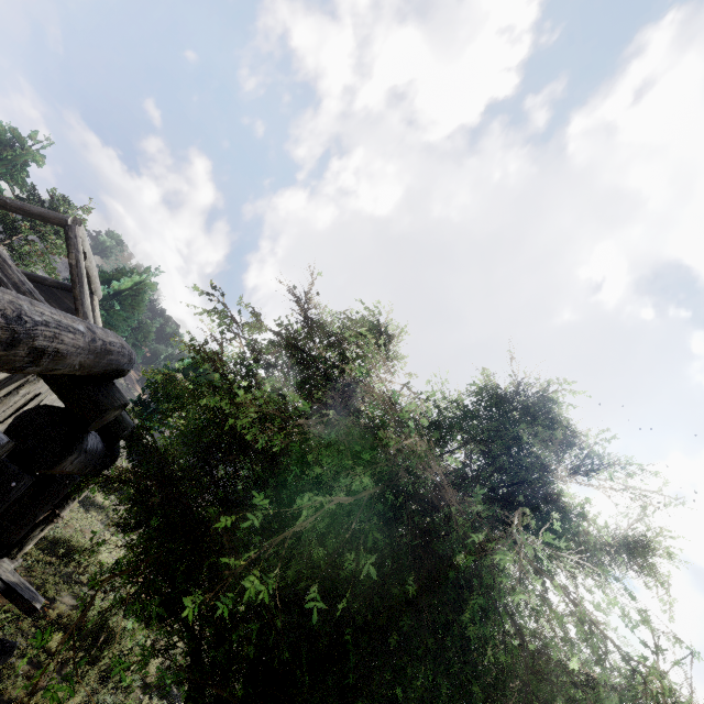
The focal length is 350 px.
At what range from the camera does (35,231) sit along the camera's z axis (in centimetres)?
2086

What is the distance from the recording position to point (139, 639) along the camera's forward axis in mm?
9258

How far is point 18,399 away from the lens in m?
6.70

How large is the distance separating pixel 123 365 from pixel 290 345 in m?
1.75

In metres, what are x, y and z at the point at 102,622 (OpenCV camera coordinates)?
(-6.49, 7.04, 9.17)

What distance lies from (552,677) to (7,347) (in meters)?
5.65

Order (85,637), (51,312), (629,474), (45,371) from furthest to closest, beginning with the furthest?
1. (85,637)
2. (629,474)
3. (45,371)
4. (51,312)

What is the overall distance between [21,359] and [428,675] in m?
3.02

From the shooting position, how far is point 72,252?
11.6m

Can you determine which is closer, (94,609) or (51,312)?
(51,312)

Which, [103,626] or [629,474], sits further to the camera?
[103,626]

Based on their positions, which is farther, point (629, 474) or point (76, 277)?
point (76, 277)

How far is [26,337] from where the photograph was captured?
1733 mm

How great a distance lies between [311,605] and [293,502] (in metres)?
2.19

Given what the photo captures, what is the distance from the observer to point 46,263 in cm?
2122

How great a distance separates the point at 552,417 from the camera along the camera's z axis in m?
4.95

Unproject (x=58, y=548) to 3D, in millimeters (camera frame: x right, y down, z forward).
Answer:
(-9141, 6123, 10977)

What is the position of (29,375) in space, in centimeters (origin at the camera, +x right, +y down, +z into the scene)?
(-603, 44, 657)

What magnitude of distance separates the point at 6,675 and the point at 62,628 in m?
2.09

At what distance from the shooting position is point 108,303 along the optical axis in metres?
29.2

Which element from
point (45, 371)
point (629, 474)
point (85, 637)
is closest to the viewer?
point (45, 371)

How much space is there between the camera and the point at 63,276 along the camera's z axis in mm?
73312

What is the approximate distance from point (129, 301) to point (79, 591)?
27.1m
